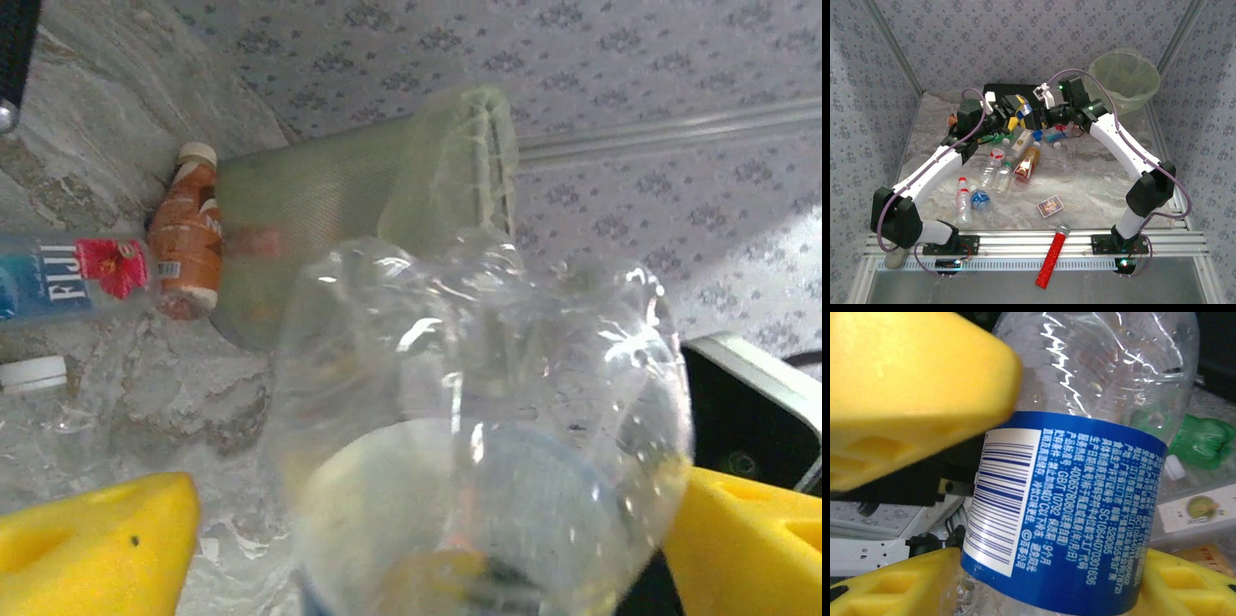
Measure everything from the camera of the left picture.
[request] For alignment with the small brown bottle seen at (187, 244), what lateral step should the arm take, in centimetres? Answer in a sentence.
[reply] The sideways correction needed to align the end effector with the small brown bottle seen at (187, 244) is 18.8 cm left.
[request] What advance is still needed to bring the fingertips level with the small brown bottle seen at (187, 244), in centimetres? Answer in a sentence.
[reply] The forward distance from the fingertips along the gripper's pointing direction to the small brown bottle seen at (187, 244) is 31.0 cm.
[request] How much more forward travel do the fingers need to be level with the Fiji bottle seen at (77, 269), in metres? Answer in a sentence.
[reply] The Fiji bottle seen at (77, 269) lies ahead of the gripper tips, along the gripper axis, by 0.210 m.
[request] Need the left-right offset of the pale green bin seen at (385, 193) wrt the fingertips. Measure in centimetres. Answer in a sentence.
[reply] For the fingers to line up with the pale green bin seen at (385, 193), the hand should shift 3.2 cm left.
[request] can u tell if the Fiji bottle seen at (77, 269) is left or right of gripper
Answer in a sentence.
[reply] From the hand's current position, the Fiji bottle seen at (77, 269) is to the left.
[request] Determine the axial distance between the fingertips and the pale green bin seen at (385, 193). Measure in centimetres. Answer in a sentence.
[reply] In the pointing direction, the distance still to close between the jaws and the pale green bin seen at (385, 193) is 35.3 cm.
